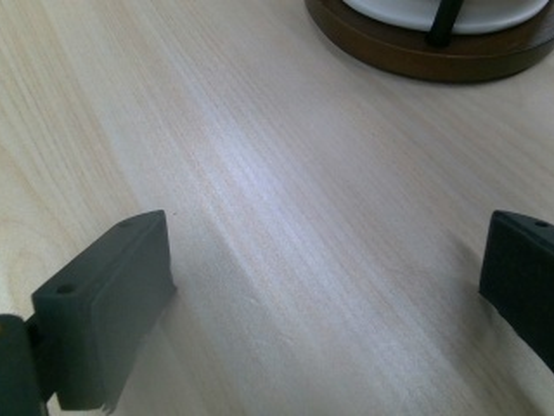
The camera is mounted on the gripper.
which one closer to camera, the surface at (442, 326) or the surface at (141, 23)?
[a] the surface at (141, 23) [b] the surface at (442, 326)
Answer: [b] the surface at (442, 326)
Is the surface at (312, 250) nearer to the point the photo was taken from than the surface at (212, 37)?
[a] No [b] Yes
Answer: [b] Yes
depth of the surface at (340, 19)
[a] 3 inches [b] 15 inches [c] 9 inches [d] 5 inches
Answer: [d] 5 inches
